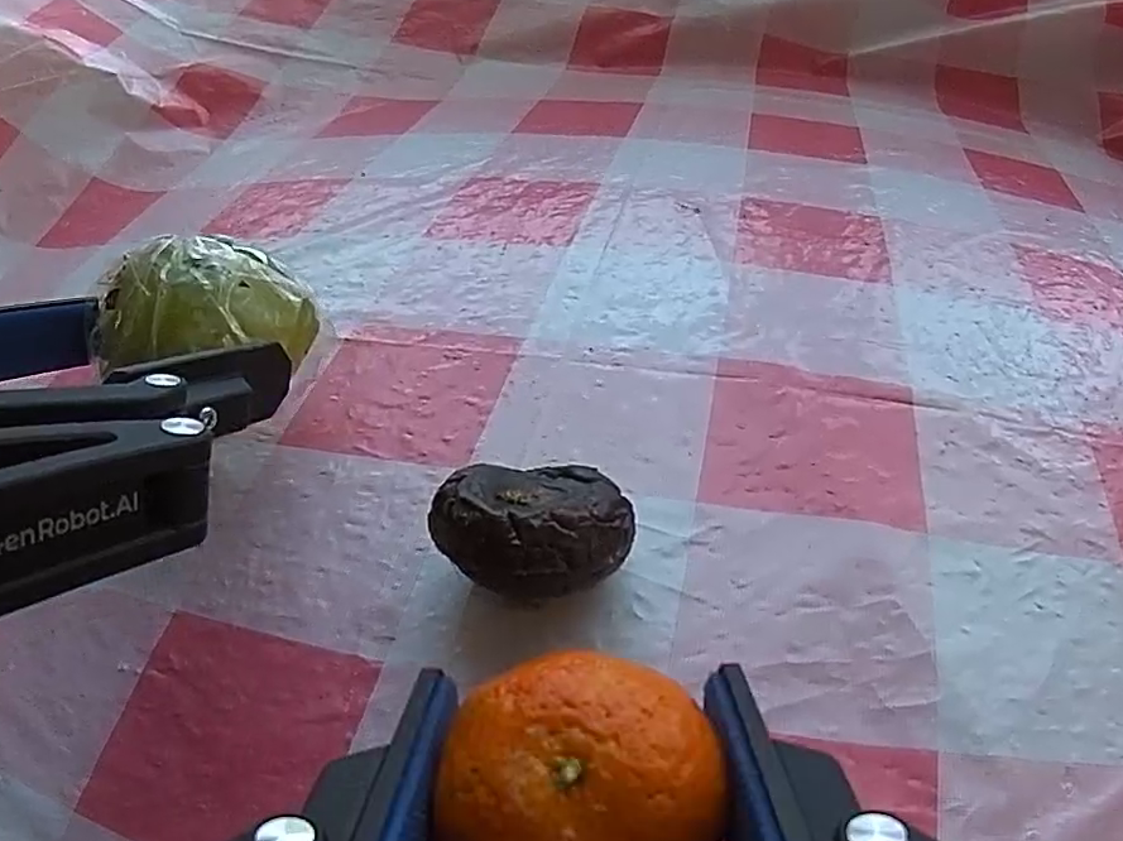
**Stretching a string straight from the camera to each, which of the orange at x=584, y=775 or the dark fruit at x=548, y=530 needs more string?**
the dark fruit

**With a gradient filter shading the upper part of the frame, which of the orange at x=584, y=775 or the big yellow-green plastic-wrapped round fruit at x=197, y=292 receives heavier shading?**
the big yellow-green plastic-wrapped round fruit

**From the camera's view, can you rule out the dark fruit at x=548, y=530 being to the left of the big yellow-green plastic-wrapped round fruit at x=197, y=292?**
yes

